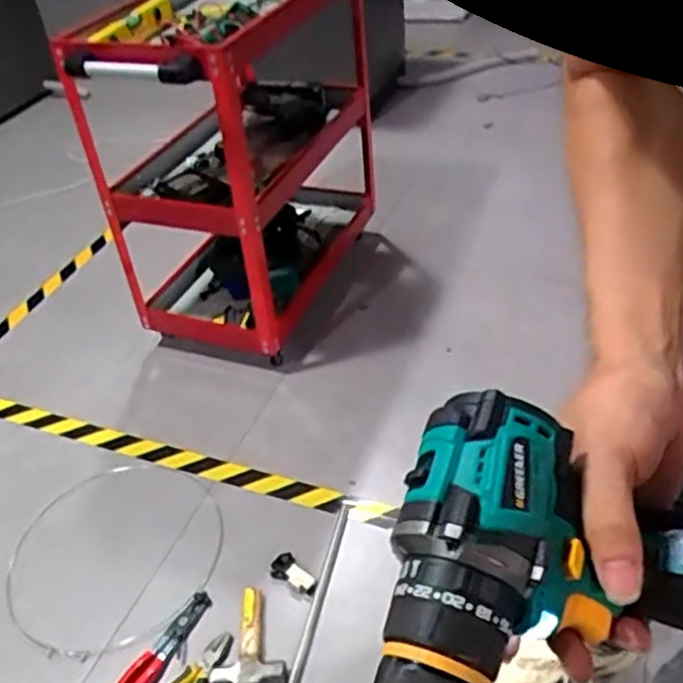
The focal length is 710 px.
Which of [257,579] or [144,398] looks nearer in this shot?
[257,579]

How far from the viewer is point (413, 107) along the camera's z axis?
2330mm

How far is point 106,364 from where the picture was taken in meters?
1.642

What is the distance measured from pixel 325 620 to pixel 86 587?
409 mm

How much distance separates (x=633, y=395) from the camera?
12.62 inches

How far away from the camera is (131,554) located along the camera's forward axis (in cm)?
123.8

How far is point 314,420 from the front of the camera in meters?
1.488

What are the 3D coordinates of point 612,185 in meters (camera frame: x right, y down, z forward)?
(0.156, -0.090, 0.407)

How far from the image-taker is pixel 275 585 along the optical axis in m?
1.169

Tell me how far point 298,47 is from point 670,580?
1574 millimetres

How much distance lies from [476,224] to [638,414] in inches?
70.70

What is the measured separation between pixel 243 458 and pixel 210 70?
0.719m

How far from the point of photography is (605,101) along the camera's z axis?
423 millimetres

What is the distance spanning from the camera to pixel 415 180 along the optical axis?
2.111 meters

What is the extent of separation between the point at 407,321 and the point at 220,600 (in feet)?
2.646

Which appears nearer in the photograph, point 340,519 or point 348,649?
point 348,649

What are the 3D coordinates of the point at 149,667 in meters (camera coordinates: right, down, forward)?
(-0.295, 0.501, 1.086)

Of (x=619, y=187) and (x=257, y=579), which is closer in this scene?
(x=619, y=187)

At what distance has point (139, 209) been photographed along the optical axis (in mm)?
1507

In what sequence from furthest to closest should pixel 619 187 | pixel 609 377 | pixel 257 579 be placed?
pixel 257 579 → pixel 619 187 → pixel 609 377

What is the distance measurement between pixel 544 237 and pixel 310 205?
27.44 inches

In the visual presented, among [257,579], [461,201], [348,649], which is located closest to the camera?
[348,649]

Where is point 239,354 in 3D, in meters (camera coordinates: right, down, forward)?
(-0.238, 0.031, 1.660)
